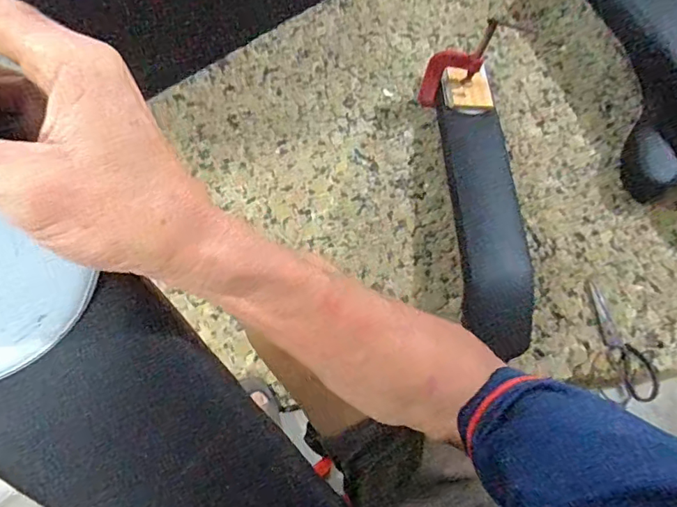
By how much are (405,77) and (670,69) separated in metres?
0.503

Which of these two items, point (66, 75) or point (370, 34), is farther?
point (370, 34)

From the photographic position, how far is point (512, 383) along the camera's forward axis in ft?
1.085

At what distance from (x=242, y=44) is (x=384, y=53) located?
315 mm

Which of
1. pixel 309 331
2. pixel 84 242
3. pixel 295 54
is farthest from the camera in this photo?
pixel 295 54

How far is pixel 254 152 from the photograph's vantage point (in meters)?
0.997

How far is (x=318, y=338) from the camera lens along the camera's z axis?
11.12 inches

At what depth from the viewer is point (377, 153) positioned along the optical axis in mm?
1000

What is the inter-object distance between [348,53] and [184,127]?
39.1 cm

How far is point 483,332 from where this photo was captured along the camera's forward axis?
2.767 ft

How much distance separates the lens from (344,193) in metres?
0.958

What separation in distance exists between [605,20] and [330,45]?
0.616 meters

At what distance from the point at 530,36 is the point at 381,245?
2.011 feet

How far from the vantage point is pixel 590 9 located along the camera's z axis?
1.147m

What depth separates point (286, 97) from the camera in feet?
3.461

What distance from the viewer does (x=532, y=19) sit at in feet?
3.736

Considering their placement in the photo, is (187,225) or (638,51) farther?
(638,51)

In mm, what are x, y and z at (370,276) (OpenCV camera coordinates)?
(57, 41, 889)

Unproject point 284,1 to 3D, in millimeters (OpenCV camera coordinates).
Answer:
(-121, -562, 1121)

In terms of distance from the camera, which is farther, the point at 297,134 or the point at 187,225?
the point at 297,134

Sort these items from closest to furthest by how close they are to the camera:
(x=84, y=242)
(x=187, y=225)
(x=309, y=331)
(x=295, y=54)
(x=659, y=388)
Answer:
(x=84, y=242) < (x=187, y=225) < (x=309, y=331) < (x=659, y=388) < (x=295, y=54)

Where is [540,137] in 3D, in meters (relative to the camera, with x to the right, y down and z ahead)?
(0.401, -0.230, 1.000)

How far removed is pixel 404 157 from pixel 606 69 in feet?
1.578
